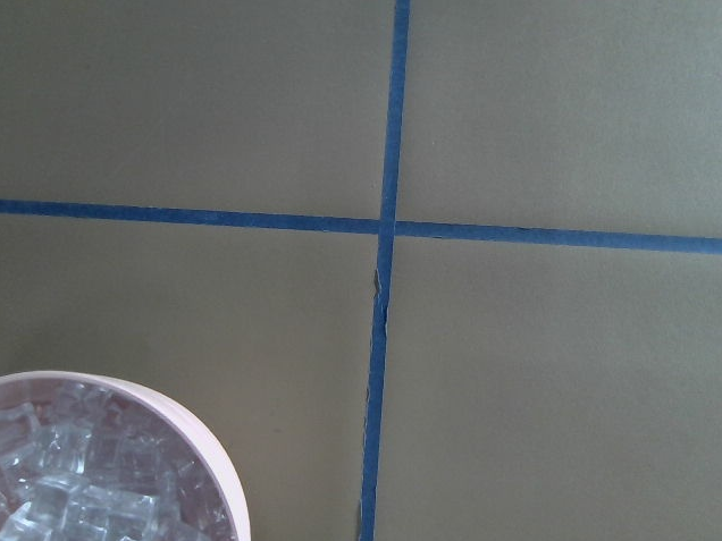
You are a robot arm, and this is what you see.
Query: is the spot at pixel (636, 90) further away than 53 centimetres from cam
Answer yes or no.
Result: No.
Query: Quick one: depth of the spot at pixel (171, 450)? Use centimetres.
Result: Around 29.8 centimetres.
Query: The spot at pixel (436, 57) vs the spot at pixel (21, 392): is the first one farther from the camera? Answer yes or no.
Result: Yes.
Query: i need the depth for the spot at pixel (484, 130)
Use centimetres.
Result: Around 35.1 centimetres.
Query: camera to the spot at pixel (654, 248) distance pls
Use centimetres.
Result: Around 34.0 centimetres.
Query: How far into the scene is the spot at pixel (315, 49), counting from the camera? Use centimetres.
Result: Around 36.3 centimetres.
Query: Please determine how far apart the spot at pixel (436, 57) and the spot at pixel (21, 392) are. Use centimetres.
Result: Around 32.6 centimetres.
